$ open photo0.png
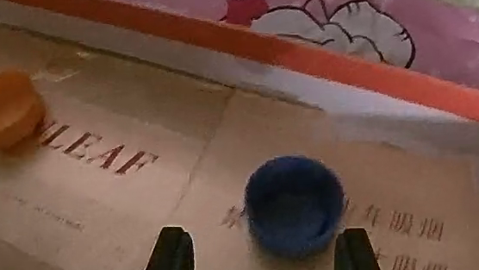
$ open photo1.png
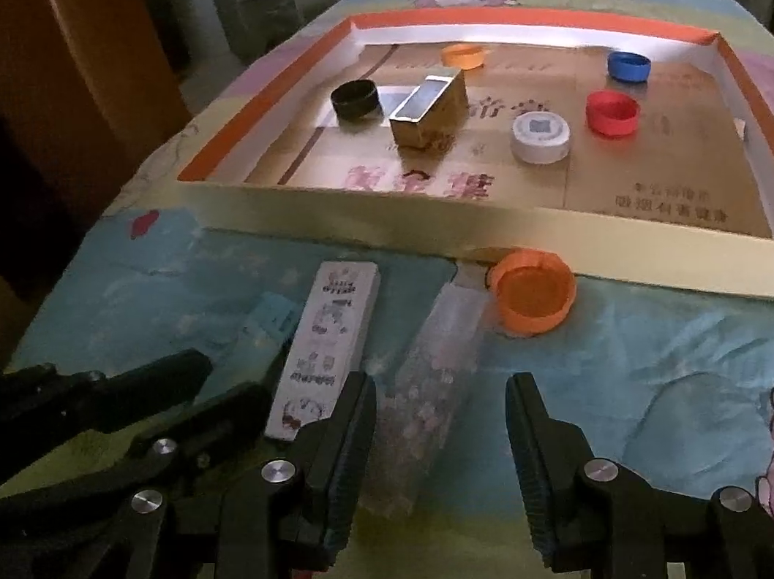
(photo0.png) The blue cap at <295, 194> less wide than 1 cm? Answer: nope
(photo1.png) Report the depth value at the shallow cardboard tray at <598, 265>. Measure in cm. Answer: Close to 16.3 cm.
